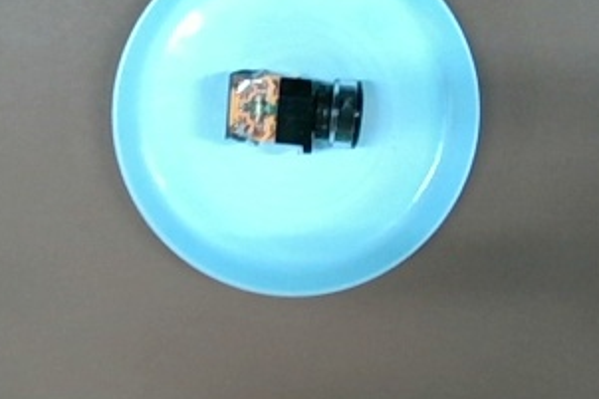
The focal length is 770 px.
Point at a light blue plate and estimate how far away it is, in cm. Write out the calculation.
Location: (276, 221)
Endpoints: (114, 113), (479, 113)
Size in the image = 479 − 114 = 365 px
Actual size ≈ 18.6 cm
Depth = focal length × actual size / size in the image = 770 × 18.6 / 365 = 39.2 cm
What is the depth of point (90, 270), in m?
0.430
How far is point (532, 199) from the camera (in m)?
0.416
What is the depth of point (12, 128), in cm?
41.3
